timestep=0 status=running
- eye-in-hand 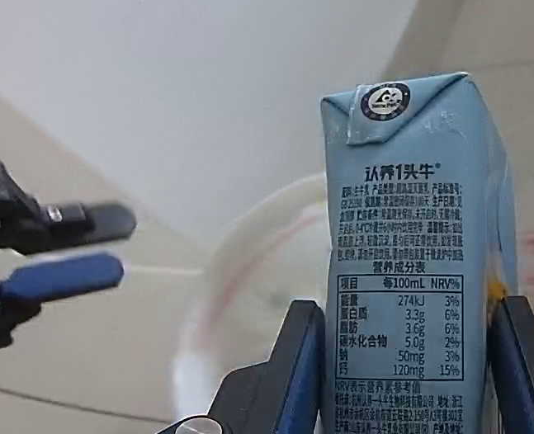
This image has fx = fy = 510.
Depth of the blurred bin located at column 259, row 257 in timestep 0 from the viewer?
38.3 centimetres
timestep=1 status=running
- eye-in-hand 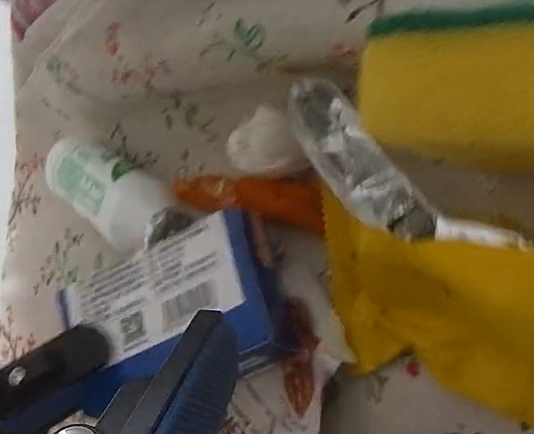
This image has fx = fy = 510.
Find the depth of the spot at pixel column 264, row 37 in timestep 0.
61.2 centimetres
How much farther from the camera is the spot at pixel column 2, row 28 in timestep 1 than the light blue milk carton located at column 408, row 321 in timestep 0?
73.4 centimetres
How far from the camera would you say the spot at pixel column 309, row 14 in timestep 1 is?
17.6 centimetres
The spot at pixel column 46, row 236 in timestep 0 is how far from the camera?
22.3 centimetres
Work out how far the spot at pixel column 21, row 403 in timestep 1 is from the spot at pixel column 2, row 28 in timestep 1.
85.0 centimetres
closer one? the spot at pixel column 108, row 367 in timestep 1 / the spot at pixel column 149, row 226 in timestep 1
The spot at pixel column 108, row 367 in timestep 1
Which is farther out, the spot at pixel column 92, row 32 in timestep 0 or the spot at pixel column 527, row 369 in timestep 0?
The spot at pixel column 92, row 32 in timestep 0
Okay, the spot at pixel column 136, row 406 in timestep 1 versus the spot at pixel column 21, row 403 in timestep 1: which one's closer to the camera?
The spot at pixel column 136, row 406 in timestep 1
